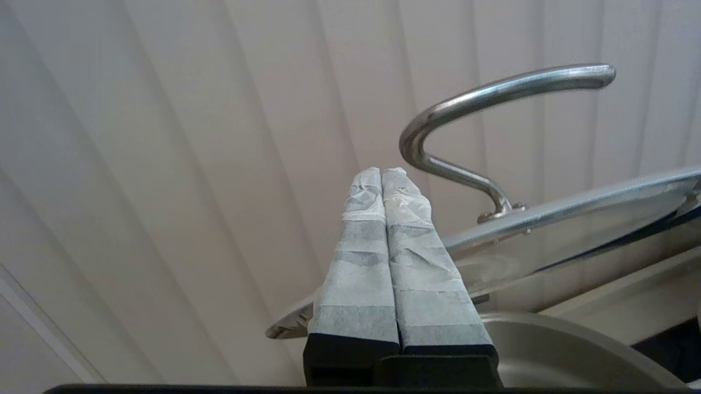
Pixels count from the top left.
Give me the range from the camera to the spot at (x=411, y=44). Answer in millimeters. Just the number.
352
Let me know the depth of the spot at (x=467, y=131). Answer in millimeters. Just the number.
410
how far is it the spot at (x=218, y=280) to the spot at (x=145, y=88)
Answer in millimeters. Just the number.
215
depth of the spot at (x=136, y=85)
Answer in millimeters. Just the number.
311
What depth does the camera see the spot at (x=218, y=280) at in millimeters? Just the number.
407
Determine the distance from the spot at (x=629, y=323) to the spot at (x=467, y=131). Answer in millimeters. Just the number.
366
